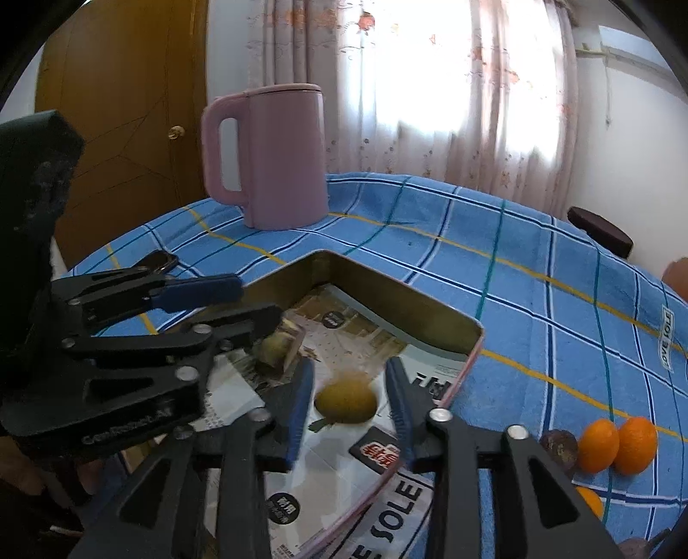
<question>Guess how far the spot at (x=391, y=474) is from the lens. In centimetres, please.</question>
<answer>8.6 cm</answer>
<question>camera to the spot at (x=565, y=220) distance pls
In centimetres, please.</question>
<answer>160.5 cm</answer>
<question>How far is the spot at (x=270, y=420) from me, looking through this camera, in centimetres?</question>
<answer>7.3 cm</answer>
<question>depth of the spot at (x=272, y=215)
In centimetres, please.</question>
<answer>35.7 cm</answer>
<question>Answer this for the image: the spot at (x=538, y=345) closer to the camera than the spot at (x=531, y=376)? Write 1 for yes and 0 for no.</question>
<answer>0</answer>
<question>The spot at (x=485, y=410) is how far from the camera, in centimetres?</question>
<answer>14.5 cm</answer>
